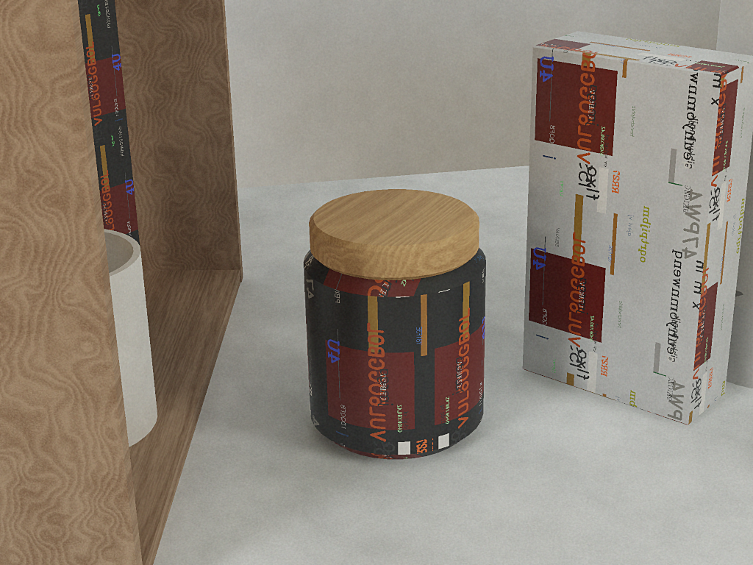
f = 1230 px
Estimate depth: the jar @ (395, 322).
[A] 147.3 cm
[B] 28.8 cm
[C] 85.5 cm
[D] 49.7 cm
D
Quick one: depth of the spot at (640, 369)?
[A] 55.7 cm
[B] 81.0 cm
[C] 117.9 cm
A
how far apart the box @ (635, 218) and the jar @ (395, 322)
[A] 11.9 cm
[B] 6.7 cm
A
